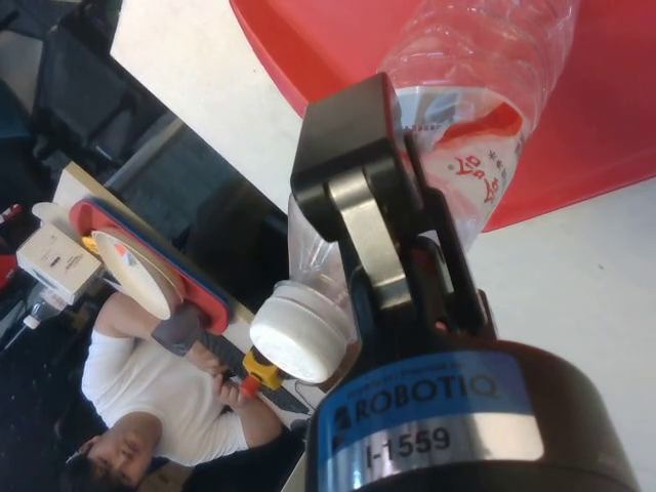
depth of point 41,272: 4.4 feet
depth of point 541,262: 1.6 feet
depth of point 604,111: 1.1 feet
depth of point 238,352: 4.9 feet
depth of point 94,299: 13.8 feet
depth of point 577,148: 1.2 feet
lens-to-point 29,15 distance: 6.1 feet
